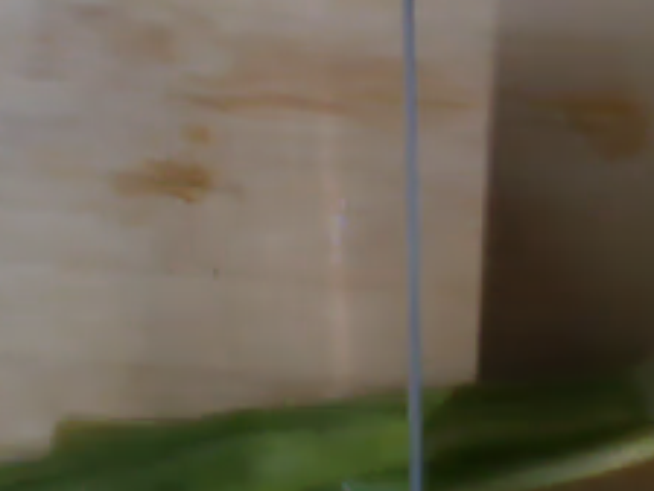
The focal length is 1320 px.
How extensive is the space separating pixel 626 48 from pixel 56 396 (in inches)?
5.66

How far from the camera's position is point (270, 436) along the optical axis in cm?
27.7

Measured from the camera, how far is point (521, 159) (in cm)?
28.3

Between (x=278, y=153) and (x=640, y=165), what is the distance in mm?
79

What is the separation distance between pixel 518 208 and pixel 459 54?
36mm

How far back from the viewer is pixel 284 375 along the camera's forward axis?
0.29 metres

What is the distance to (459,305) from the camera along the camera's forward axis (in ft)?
0.93

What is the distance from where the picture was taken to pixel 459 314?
283 mm

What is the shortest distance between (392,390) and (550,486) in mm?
40

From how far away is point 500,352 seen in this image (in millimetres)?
282

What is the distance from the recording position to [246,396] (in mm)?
286

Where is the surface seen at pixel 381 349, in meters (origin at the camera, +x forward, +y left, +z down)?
(0.284, -0.012, 0.022)

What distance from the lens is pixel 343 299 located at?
0.935 feet

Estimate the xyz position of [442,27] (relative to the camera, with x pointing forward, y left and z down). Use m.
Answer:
(0.285, -0.025, -0.047)

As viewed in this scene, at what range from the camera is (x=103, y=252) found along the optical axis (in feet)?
0.95

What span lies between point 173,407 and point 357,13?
0.09 m

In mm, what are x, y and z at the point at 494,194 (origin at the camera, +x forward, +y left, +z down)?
(283, -36, -11)

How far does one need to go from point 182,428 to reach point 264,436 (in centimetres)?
1.9
